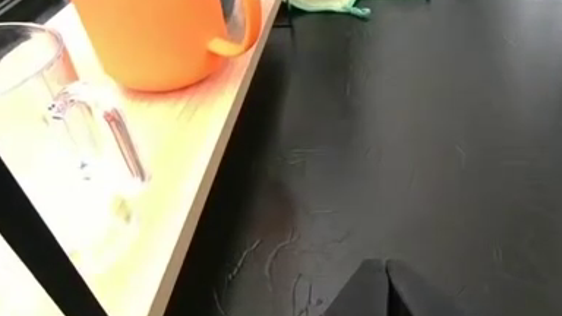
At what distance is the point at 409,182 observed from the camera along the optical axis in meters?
0.278

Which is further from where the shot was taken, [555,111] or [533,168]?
[555,111]

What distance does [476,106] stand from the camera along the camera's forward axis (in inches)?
13.03

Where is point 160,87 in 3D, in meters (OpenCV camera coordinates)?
(-0.072, -0.042, 0.304)

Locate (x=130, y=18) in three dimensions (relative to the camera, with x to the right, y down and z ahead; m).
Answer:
(-0.079, -0.075, 0.275)

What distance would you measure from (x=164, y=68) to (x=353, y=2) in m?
0.271

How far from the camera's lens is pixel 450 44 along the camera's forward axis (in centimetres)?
41.1

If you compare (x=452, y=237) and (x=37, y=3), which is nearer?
(x=452, y=237)

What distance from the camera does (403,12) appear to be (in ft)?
1.560

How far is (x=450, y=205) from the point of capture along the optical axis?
0.259m

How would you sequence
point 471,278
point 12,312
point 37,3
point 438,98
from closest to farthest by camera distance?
point 12,312 < point 471,278 < point 438,98 < point 37,3

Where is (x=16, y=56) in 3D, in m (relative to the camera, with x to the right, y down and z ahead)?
(-0.093, -0.036, 0.186)

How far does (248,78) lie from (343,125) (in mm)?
72

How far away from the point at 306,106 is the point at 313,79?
0.132 ft

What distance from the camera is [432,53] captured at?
40.0 cm

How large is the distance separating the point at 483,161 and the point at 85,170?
22.1cm

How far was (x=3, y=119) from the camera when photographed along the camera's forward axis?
159mm

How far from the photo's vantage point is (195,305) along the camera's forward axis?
0.764 ft

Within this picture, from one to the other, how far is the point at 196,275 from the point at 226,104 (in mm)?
105

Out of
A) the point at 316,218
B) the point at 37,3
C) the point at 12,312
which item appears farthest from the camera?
the point at 37,3

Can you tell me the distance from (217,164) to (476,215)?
0.145 m

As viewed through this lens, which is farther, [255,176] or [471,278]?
[255,176]

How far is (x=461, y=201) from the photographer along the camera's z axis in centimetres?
26.0
